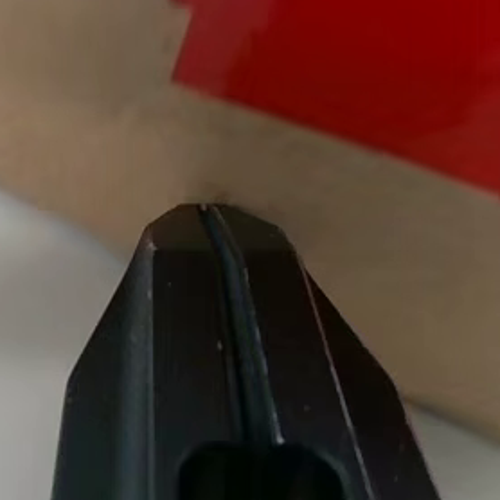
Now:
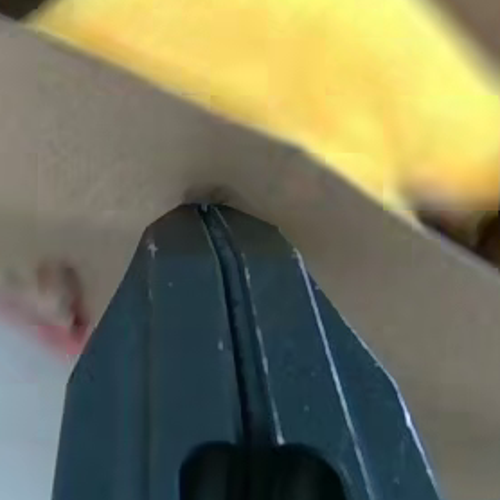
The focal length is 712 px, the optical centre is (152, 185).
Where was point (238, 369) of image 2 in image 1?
on the gripper
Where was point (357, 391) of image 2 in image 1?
on the gripper
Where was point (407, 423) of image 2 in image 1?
on the gripper
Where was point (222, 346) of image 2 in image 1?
on the gripper
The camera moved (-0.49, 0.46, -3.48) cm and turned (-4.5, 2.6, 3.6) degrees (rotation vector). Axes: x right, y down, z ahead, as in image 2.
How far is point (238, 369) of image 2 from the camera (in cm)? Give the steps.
Same point in image 1: it moves with the camera, so can't triangulate
Depth by eye ≈ 6.5 cm
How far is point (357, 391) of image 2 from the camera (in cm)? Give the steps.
Same point in image 1: it moves with the camera, so can't triangulate
Depth by eye ≈ 6.3 cm
